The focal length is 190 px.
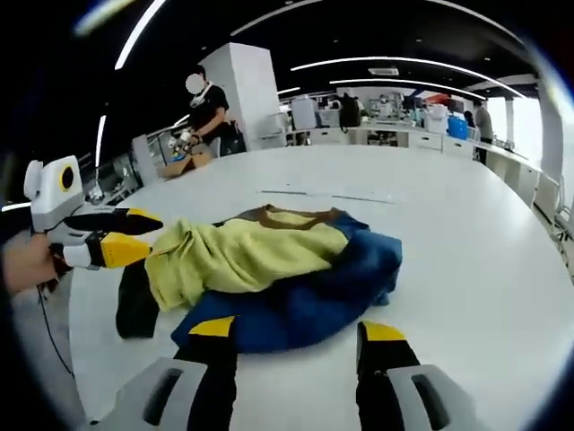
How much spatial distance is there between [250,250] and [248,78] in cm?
324.0

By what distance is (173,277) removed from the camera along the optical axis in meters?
0.170

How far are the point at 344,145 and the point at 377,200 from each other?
60.8 cm

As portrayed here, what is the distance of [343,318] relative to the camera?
0.138 meters

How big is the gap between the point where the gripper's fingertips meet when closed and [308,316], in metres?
0.017

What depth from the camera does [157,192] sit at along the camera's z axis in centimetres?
78.8

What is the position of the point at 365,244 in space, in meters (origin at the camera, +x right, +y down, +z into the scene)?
(0.054, 0.009, 0.137)

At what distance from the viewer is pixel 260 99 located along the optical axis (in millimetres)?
2502

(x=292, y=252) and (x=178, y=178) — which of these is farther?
(x=178, y=178)

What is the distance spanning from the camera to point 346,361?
11.6cm

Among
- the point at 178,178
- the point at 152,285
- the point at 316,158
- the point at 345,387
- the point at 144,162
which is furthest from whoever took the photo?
the point at 144,162

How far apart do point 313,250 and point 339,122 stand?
7.348 ft

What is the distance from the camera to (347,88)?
14.631ft

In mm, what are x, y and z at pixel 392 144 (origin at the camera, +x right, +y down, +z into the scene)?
(2317, -2101, 3723)

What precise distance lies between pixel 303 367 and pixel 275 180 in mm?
443

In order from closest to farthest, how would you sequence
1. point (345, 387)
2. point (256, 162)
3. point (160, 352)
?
point (345, 387)
point (160, 352)
point (256, 162)

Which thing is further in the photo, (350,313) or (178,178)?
(178,178)

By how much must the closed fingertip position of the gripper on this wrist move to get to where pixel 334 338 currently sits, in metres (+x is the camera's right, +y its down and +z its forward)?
(0.022, 0.031, 0.009)

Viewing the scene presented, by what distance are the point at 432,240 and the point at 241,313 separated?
24.8 centimetres

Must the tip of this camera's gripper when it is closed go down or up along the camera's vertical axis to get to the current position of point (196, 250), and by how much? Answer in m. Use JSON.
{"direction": "up", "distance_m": 0.037}

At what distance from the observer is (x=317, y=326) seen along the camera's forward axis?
13.4 cm

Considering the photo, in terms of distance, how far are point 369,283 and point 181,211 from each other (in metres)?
0.488

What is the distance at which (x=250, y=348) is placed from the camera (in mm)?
132

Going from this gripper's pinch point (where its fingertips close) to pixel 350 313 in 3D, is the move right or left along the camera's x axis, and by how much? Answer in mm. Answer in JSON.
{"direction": "right", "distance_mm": 34}

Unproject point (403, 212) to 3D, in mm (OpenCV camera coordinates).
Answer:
(177, -33, 272)

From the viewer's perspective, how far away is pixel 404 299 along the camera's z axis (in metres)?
0.150
